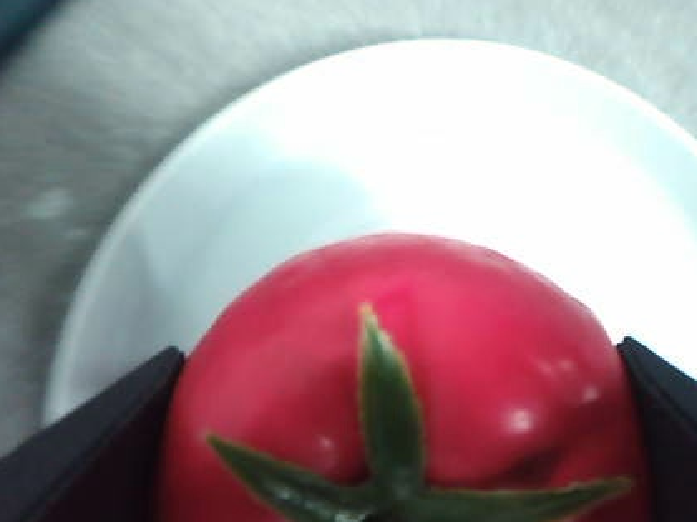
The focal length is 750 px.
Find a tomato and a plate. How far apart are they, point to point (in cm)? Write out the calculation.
Tomato: pixel (394, 373), depth ≈ 9.9 cm
Plate: pixel (503, 148), depth ≈ 21.1 cm
Difference across the image ≈ 4.6 cm
Depth difference = 21.1 - 9.9 = 11.2 cm
Straight-line distance = √(difference across the image² + depth difference²) = √(4.6² + 11.2²) = 12.1 cm
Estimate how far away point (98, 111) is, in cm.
20.1
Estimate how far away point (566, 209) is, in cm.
21.1
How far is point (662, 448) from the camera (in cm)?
10.2
